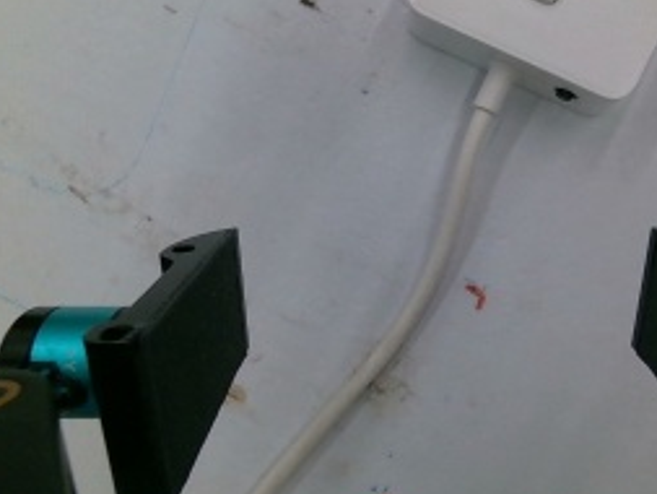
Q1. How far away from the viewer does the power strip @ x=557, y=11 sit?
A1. About 183 mm.

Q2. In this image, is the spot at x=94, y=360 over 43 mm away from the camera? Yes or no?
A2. Yes.

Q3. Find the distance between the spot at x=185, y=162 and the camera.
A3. About 242 mm.

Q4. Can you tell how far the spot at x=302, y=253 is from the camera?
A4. About 234 mm.

